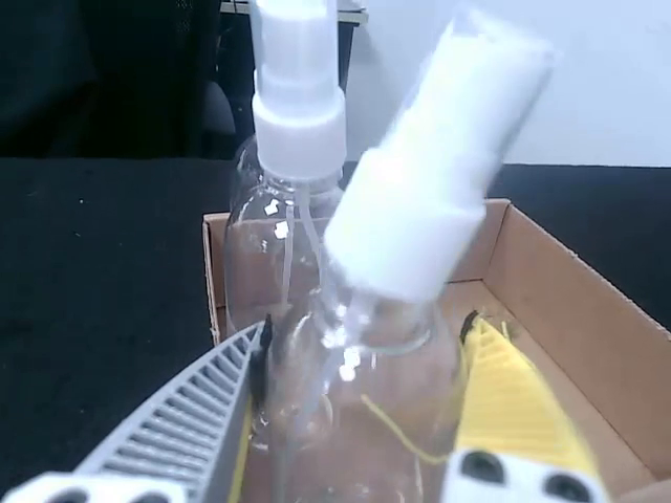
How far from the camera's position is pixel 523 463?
75 millimetres

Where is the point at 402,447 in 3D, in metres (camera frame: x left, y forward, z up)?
(-0.016, 0.099, -0.042)

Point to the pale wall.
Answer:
(599,85)

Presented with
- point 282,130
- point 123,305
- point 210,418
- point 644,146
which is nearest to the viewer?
point 210,418

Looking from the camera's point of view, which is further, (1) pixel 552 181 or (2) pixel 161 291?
(1) pixel 552 181

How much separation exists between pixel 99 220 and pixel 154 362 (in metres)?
0.136

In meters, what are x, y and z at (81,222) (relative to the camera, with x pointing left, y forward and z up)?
(0.158, 0.312, 0.015)

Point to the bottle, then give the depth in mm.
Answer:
(355,347), 96 mm

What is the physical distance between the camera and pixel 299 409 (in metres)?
0.100

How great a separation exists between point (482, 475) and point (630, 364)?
0.514 feet

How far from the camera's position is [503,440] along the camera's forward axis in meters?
0.085

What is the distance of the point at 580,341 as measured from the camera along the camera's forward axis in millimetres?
222

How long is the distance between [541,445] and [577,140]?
0.961m

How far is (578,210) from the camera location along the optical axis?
0.414 metres

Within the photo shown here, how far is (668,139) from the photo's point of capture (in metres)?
0.735

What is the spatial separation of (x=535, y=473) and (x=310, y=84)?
0.092m

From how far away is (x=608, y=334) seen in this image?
20.5cm

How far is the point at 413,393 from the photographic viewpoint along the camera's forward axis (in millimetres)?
99

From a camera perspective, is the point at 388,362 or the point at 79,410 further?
the point at 79,410
